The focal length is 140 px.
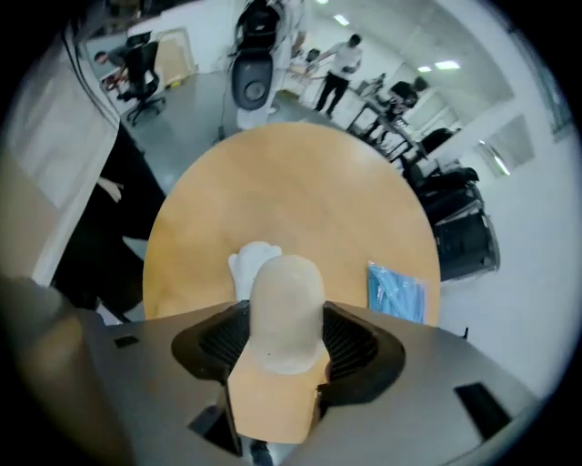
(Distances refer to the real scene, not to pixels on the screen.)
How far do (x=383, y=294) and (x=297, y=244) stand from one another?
24.6 centimetres

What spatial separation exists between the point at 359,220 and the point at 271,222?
228mm

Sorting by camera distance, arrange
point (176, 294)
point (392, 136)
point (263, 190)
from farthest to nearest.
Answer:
point (392, 136) → point (263, 190) → point (176, 294)

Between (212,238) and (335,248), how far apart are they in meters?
0.255

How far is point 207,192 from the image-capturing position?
259mm

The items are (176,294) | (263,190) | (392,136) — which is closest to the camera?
(176,294)

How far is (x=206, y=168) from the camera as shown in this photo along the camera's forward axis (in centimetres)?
27.2

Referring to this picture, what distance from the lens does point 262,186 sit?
293 mm

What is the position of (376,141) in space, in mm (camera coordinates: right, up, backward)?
(1449, 1547, -1832)

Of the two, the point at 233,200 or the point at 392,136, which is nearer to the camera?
the point at 233,200

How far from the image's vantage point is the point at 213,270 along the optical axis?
8.86 inches

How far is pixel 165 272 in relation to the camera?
20.2 cm

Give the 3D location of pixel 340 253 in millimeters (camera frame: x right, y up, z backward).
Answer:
(113, -45, -298)

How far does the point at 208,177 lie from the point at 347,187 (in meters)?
0.352

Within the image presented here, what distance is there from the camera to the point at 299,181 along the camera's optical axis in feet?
1.052

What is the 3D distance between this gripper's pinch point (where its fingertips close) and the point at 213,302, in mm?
181

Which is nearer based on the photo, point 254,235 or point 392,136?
point 254,235

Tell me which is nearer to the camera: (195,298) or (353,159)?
(195,298)

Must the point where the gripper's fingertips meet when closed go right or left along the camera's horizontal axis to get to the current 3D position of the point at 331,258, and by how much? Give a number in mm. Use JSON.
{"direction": "right", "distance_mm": 96}

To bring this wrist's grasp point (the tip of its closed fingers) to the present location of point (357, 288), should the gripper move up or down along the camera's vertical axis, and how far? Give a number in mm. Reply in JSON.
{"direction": "down", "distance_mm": 74}

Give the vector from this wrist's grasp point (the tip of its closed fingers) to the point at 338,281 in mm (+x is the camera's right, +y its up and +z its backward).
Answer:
(111, -51, -172)

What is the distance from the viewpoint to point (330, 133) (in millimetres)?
406

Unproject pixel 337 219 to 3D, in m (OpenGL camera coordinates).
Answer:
(0.113, 0.033, -0.319)

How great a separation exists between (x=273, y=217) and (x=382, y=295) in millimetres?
318

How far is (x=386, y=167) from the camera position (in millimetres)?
441

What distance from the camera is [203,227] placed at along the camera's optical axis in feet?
0.787

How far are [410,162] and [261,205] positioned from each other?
172.7 cm
